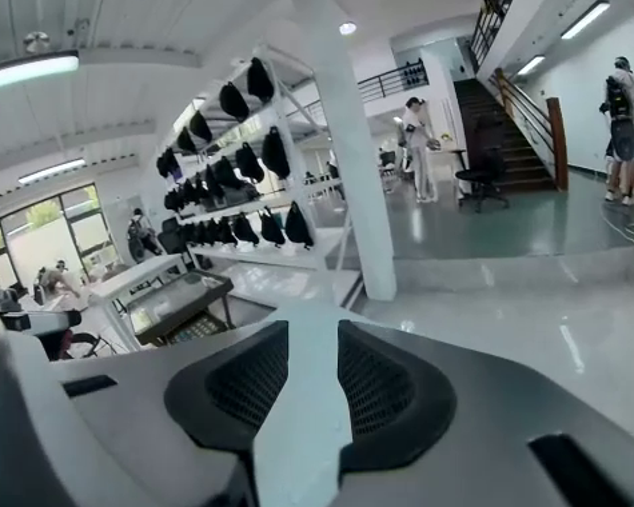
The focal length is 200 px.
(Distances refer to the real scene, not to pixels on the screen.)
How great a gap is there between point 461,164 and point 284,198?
2.60m

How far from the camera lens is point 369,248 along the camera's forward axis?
1501 mm

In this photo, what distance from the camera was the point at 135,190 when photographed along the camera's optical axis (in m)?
3.51

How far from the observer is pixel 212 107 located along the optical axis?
3.920 feet

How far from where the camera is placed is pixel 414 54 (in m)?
4.45

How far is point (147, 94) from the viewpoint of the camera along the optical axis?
1710 mm

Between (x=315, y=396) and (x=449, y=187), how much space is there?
13.330 ft

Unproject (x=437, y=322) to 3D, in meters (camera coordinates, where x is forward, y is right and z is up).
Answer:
(1.262, 0.814, -0.490)

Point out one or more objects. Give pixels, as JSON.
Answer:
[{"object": "cloth", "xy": [302, 439]}]

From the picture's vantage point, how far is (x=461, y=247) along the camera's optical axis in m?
1.46

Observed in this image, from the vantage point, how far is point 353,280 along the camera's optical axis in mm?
1710

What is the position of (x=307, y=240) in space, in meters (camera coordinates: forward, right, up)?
(1.112, -0.052, 0.069)

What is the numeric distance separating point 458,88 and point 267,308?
23.054 ft

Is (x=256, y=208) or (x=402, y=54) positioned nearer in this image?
(x=256, y=208)

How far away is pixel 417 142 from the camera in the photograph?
2543 millimetres

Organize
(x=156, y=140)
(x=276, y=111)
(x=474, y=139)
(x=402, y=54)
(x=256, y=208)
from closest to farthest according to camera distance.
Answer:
(x=276, y=111), (x=256, y=208), (x=474, y=139), (x=156, y=140), (x=402, y=54)

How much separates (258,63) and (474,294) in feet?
6.84

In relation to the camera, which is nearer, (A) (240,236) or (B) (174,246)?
(A) (240,236)
